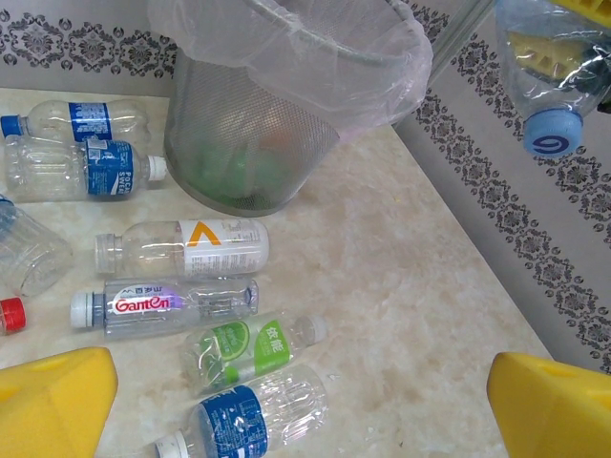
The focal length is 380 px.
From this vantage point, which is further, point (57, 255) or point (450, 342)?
point (450, 342)

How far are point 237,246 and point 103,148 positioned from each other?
18.5 centimetres

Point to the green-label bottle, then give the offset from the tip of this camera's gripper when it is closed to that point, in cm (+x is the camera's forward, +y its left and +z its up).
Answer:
[242,348], offset (27.5, 5.6, -8.0)

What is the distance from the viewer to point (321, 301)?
0.511 m

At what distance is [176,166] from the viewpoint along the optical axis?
499mm

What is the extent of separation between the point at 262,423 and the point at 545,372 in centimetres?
30.6

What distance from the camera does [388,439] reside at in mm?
442

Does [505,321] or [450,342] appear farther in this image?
[505,321]

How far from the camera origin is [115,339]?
376 millimetres

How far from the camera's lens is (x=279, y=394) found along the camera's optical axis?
36.6cm

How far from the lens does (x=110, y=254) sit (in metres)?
0.378

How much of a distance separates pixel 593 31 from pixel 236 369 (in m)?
0.383

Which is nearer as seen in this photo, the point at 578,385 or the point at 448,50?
the point at 578,385

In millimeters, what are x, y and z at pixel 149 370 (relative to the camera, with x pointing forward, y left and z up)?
(373, 150, -139)

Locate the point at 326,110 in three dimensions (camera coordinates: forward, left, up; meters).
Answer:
(0.352, -0.025, 0.114)

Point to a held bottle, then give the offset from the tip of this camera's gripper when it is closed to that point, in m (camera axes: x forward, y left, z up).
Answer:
(554, 67), offset (0.146, -0.164, 0.141)

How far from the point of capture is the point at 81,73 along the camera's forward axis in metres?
0.508

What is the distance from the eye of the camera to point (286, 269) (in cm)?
51.6

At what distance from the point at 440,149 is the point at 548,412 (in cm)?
82.5
